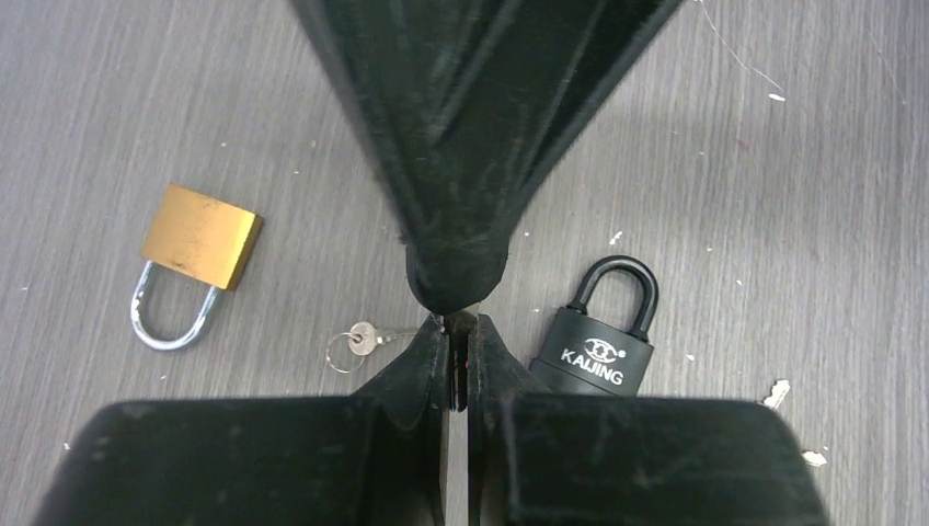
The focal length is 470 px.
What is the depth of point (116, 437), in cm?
3.3
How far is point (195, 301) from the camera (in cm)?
30.1
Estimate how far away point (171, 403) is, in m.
0.03
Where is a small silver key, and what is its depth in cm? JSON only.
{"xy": [376, 336], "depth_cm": 28.0}
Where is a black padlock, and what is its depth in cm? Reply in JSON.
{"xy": [592, 362], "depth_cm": 23.8}
